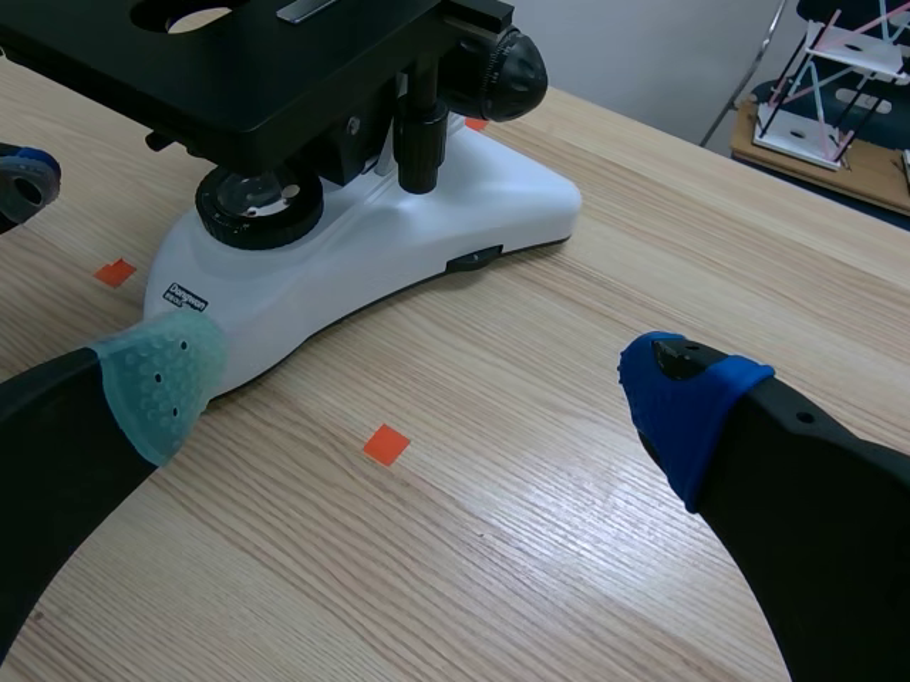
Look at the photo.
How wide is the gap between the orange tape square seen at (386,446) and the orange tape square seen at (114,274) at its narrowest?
20 cm
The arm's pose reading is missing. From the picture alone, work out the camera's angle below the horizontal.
55°
